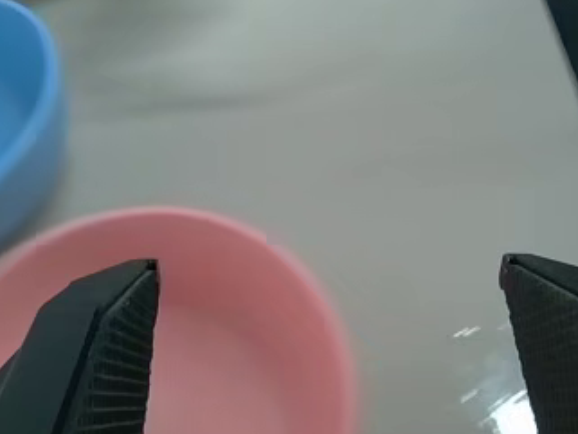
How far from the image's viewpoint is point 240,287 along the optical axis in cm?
23.4

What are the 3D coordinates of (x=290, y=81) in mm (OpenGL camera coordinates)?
(1, 61, -324)

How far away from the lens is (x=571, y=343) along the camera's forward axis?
83 millimetres

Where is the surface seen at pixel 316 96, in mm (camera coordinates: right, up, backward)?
(12, 54, -317)

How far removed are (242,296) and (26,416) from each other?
17.2cm

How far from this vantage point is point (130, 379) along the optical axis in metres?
0.084

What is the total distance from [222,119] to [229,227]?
0.343 ft

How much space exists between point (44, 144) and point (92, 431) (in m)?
0.216

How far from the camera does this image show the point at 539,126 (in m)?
0.294

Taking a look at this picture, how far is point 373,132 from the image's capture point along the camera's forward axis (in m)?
0.302

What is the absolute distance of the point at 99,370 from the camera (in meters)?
0.073

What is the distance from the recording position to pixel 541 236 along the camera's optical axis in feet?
0.876

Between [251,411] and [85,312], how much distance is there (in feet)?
0.556

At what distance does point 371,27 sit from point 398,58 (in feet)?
0.077

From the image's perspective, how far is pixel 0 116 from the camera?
1.057ft

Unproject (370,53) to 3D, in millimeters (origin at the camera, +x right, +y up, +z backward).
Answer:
(37, 75, -327)

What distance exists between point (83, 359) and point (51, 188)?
0.821ft

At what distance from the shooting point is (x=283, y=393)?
23.4cm
